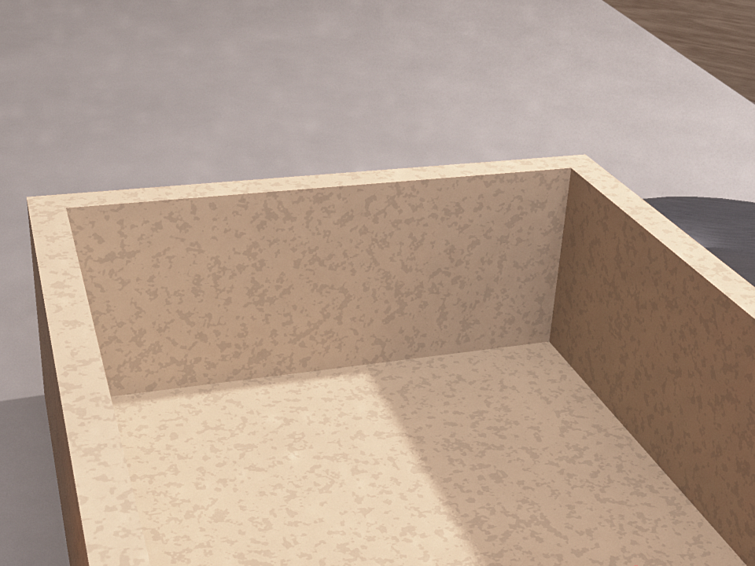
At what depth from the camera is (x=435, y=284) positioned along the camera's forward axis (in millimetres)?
442

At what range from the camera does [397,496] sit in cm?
37.8

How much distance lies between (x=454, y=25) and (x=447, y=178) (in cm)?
49.5

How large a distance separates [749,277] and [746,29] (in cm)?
310.9

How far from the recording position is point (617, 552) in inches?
14.13

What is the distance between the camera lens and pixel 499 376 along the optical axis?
446mm

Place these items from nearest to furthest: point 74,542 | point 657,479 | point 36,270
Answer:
1. point 74,542
2. point 36,270
3. point 657,479

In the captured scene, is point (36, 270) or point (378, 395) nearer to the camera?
point (36, 270)

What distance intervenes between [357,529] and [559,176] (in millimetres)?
153

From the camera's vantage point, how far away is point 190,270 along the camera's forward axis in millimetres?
409

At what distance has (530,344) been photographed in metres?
0.47

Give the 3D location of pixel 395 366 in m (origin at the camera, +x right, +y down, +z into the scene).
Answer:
(0.007, 0.031, 0.448)

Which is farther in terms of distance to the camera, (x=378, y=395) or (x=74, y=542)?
(x=378, y=395)

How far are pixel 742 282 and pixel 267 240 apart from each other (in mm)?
155

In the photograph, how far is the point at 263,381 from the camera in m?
0.43

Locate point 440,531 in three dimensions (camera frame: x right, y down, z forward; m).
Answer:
(0.019, 0.074, 0.364)

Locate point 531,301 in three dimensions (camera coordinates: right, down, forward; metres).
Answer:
(0.058, 0.007, 0.459)

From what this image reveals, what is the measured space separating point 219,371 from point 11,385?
74mm

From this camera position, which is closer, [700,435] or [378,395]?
[700,435]

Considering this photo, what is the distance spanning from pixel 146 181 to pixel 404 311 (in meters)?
0.21

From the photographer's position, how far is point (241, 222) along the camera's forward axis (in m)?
0.41

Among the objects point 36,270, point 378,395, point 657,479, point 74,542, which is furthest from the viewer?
point 378,395

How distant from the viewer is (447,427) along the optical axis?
1.358 ft
